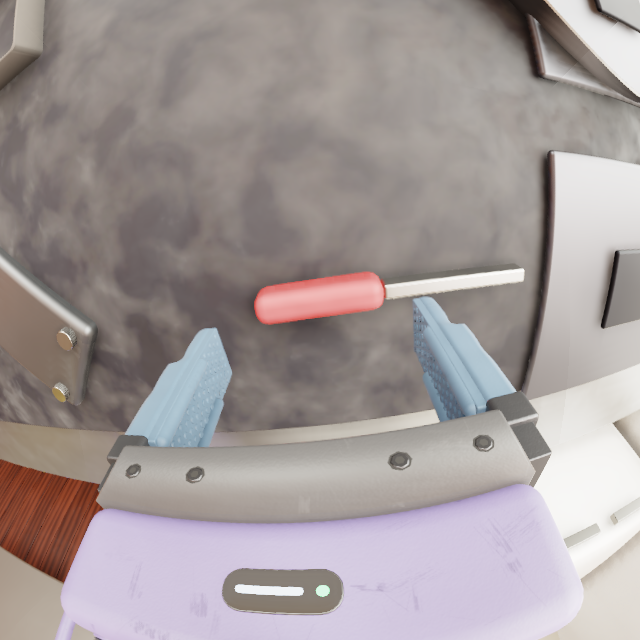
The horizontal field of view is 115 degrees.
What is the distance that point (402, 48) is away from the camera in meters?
0.133

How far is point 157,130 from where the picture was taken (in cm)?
15.4

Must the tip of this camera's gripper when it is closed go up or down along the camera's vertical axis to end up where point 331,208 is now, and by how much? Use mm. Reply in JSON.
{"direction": "up", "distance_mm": 75}

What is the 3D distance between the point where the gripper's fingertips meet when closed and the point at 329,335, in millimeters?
65

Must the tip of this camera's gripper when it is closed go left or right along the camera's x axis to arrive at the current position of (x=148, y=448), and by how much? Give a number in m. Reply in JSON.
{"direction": "left", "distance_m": 0.042}

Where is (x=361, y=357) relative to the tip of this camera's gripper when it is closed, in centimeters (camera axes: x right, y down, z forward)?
(3.2, 1.8, 7.3)

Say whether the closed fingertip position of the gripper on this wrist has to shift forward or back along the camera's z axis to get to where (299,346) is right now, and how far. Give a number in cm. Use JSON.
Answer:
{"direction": "forward", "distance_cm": 6.9}

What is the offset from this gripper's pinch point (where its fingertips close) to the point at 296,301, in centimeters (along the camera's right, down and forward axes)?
(-1.2, -2.0, 3.2)

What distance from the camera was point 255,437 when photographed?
0.908ft

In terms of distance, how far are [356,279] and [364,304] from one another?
16 mm

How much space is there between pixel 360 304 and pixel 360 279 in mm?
15

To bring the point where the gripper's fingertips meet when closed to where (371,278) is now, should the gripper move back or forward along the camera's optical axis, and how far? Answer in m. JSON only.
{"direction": "forward", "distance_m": 0.034}

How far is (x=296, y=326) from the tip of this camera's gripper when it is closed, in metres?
0.063

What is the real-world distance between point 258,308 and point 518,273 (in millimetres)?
170

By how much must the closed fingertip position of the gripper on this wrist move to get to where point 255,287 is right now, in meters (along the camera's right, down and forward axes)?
(-0.040, -0.030, 0.049)

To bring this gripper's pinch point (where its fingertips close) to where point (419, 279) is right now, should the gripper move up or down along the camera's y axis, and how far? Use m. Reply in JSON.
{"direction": "up", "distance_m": 0.034}

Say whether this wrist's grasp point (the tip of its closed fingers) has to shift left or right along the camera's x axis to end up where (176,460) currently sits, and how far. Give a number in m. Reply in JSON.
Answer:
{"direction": "left", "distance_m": 0.032}

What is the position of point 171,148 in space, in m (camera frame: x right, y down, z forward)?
(-0.090, -0.104, 0.160)

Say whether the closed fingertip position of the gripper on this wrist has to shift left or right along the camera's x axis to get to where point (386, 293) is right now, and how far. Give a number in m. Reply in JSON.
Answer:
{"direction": "right", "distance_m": 0.042}

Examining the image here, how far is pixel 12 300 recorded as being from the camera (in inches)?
7.44
